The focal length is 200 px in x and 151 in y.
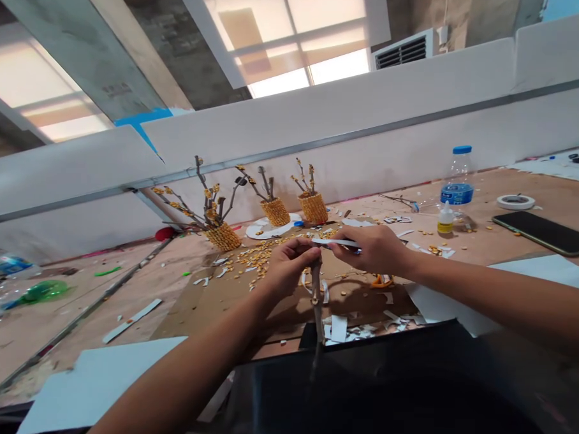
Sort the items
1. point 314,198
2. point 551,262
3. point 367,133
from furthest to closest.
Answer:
point 367,133
point 314,198
point 551,262

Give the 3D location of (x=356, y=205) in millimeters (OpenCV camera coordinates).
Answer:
(247, -54, 710)

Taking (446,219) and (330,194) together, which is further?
(330,194)

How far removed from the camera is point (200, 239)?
85.7 centimetres

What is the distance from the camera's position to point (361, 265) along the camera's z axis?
280 mm

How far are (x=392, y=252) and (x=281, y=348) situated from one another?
260 mm

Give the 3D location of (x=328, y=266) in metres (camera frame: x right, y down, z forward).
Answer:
(0.093, 0.156, 0.463)

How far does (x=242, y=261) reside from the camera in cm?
57.8

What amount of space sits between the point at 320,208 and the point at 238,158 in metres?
0.384

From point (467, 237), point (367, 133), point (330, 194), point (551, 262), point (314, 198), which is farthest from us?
point (330, 194)

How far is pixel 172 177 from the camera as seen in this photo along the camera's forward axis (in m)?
0.818

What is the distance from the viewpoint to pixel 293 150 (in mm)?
724

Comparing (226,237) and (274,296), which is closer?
(274,296)

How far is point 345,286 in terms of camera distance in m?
0.374

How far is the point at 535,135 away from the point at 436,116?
41.8 cm

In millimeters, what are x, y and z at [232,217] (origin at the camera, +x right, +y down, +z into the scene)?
(-247, 5, 957)

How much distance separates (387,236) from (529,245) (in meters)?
0.347

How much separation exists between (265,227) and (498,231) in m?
0.671

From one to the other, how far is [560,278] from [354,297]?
30.0cm

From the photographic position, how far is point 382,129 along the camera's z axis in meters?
0.664

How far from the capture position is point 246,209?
0.865 meters

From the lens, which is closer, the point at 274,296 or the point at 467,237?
the point at 274,296

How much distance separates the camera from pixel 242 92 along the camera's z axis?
3719 millimetres
